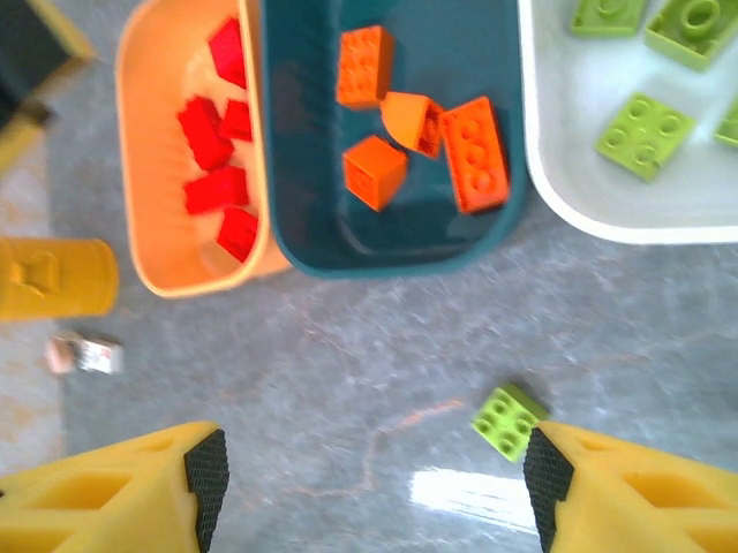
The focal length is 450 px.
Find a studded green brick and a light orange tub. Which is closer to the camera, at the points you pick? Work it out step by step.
Studded green brick: at (505, 419), depth ≈ 26.0 cm
Light orange tub: at (165, 62), depth ≈ 40.6 cm
Comparison: 26.0 < 40.6
Answer: studded green brick
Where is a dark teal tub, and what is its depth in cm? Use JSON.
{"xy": [457, 51], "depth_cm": 28.9}
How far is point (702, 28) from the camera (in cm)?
20.2
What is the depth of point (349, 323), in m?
0.342
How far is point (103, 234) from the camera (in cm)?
53.3
